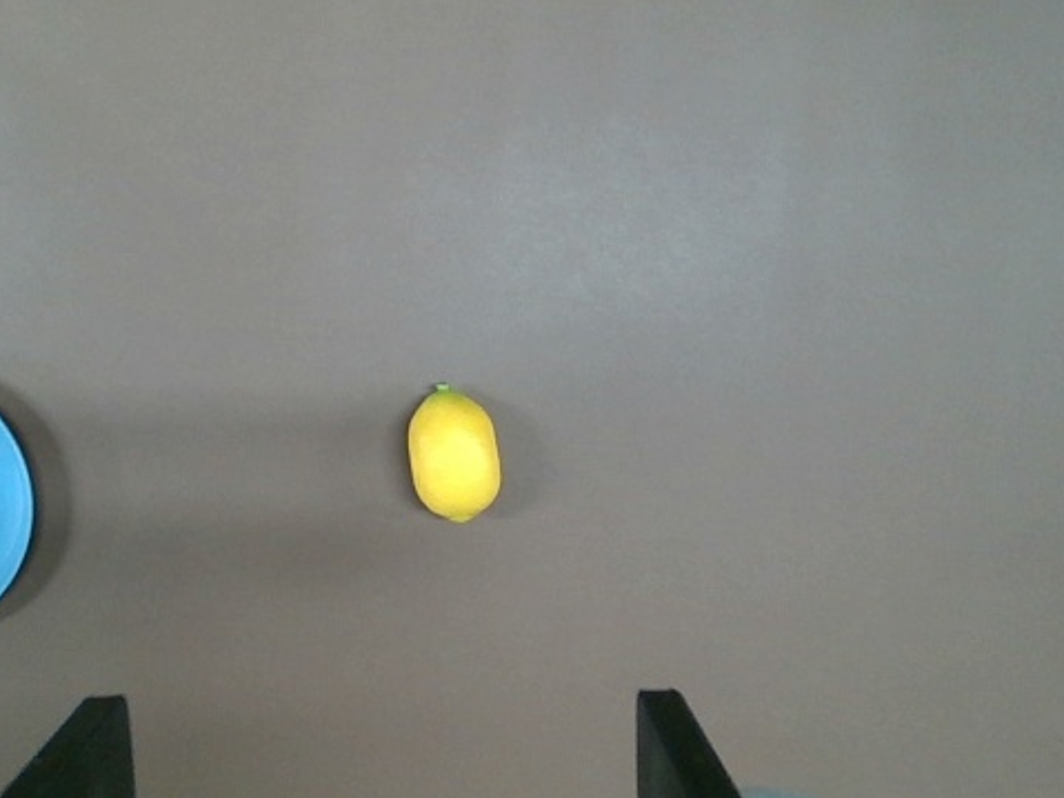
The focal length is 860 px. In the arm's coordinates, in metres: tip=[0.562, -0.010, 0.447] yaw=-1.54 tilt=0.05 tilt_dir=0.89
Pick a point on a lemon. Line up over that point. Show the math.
Lemon: at (454, 459)
Spot straight below the gripper: (445, 433)
Gap right in the image ≈ 0.006 m
Gap up in the image ≈ -0.016 m
Image right, in the arm's axes = (cos(yaw), sin(yaw)) = (cos(-1.54), sin(-1.54)) = (0.031, -1.000)
Image up, in the arm's axes = (-sin(yaw), cos(yaw)) = (1.000, 0.031)
Move = gap right × image right + gap up × image up = 0.006 × (0.031, -1.000) + (-0.016) × (1.000, 0.031) = (-0.016, -0.006) m
Goal = tip + move = (0.562, -0.010) + (-0.016, -0.006) = (0.546, -0.016) m
Distance to move = √((-0.016)² + (-0.006)²) = 0.017 m
Lined up to begin with (within 0.02 m)? 0.017 < 0.02, so yes
